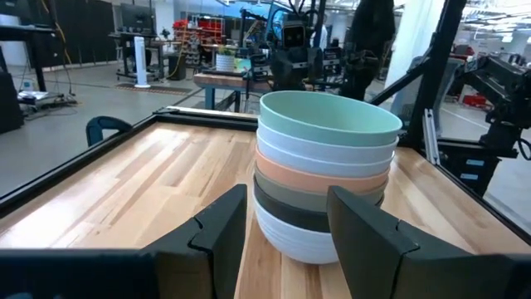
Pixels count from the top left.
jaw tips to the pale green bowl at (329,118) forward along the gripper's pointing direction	25 cm
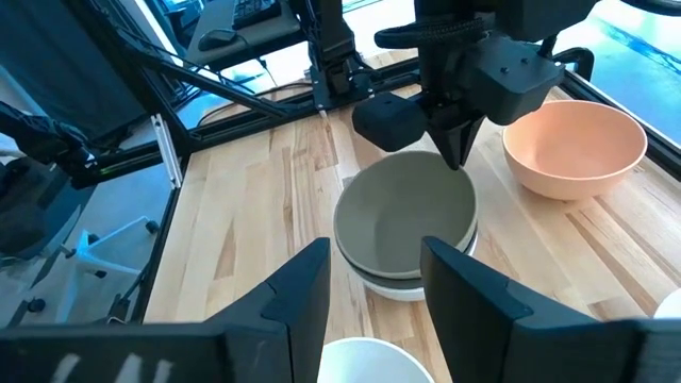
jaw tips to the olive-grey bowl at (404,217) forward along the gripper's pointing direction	24 cm
